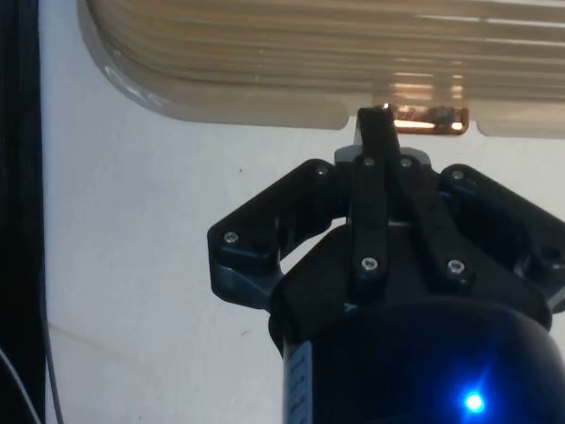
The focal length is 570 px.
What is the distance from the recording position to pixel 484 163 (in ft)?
1.744

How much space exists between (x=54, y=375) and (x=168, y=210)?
0.957ft

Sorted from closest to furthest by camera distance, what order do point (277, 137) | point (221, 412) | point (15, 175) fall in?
point (277, 137)
point (221, 412)
point (15, 175)

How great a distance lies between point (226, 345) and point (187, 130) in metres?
0.276

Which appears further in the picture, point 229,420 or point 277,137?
point 229,420

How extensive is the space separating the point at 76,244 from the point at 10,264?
90.4 cm

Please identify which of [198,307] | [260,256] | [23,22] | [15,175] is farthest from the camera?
[15,175]

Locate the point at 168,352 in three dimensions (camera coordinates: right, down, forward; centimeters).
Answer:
(-13.4, 16.6, 67.7)

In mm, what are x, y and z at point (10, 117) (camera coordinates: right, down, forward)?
(-546, -191, 1171)

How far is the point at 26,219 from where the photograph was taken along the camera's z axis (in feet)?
4.339

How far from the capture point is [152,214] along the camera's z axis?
57.0cm

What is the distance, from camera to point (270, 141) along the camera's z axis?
0.524 meters

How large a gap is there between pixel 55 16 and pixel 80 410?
1.631 feet

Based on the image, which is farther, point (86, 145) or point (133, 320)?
point (133, 320)

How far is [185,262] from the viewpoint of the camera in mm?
602

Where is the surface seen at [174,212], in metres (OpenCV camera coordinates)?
(-0.107, 0.001, 0.568)

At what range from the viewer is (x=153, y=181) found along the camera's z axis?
1.802 feet

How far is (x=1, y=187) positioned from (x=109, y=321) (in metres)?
0.766

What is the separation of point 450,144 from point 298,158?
0.139 meters

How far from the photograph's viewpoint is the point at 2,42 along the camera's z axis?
3.605 feet

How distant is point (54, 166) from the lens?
0.543m

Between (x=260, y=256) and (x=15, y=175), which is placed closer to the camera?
(x=260, y=256)

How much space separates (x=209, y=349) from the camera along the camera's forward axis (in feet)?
2.212
